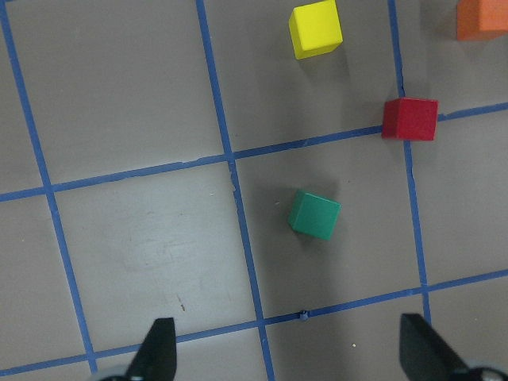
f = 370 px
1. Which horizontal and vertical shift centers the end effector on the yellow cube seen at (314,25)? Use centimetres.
right 5.3, up 21.9
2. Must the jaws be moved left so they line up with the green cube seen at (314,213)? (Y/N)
N.
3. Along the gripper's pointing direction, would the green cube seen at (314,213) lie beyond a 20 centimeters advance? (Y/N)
Y.
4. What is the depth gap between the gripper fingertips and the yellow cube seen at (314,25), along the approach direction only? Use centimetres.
29.3
